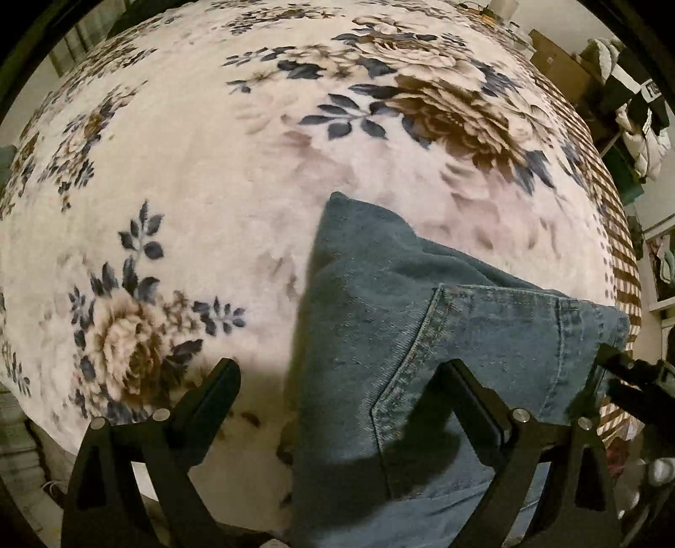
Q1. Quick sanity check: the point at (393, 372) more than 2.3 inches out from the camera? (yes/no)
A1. Yes.

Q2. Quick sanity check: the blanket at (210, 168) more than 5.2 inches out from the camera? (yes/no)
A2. Yes.

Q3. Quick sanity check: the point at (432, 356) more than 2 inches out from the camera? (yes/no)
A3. Yes.

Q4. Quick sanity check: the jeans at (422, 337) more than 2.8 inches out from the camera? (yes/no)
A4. Yes.

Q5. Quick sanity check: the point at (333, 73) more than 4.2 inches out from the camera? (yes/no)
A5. Yes.

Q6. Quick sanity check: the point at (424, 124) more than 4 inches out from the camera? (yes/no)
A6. Yes.

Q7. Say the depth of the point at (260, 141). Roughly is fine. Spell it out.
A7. Seven inches.

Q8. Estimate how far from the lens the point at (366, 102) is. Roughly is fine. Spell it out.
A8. Eight inches.

